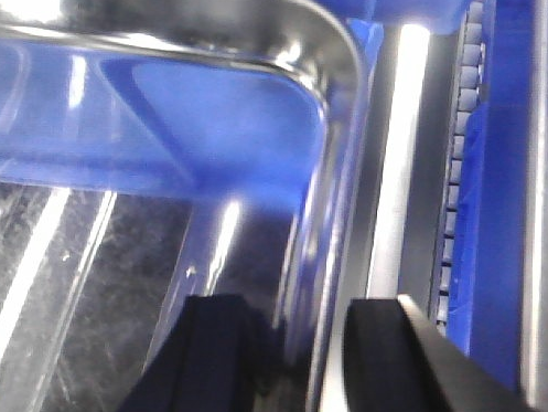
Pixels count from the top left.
If I'm looking through this camera, how far away is pixel column 160, row 190?
15.7 centimeters
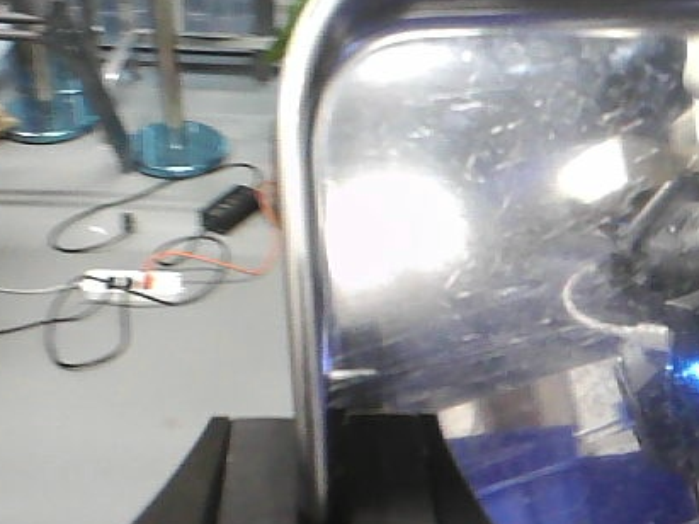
If I'm looking through this camera, how far away is pixel column 388, row 339?
15.2 centimeters
